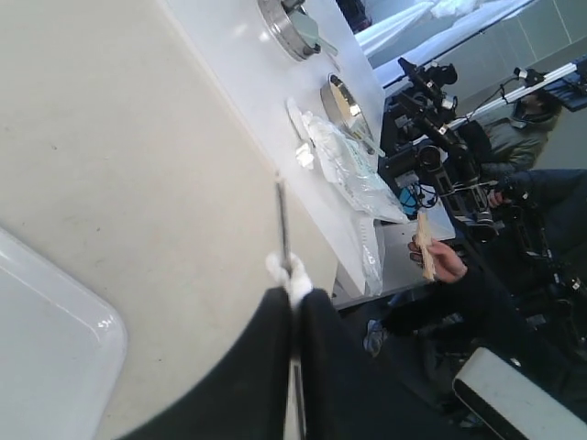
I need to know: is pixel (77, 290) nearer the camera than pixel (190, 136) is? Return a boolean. true
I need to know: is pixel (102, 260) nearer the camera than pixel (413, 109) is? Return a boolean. true
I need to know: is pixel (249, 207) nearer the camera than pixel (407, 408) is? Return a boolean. false
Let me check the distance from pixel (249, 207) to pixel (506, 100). Measured in 3D, the distance from pixel (249, 207) to pixel (506, 100) is 49 inches.
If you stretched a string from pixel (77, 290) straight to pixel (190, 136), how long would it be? Pixel (77, 290) and pixel (190, 136) are 10 inches apart.
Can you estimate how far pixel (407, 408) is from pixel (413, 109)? Between pixel (413, 109) and pixel (407, 408), the distance is 51 inches.
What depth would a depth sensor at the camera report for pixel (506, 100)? The estimated depth of pixel (506, 100) from the camera is 60 inches.
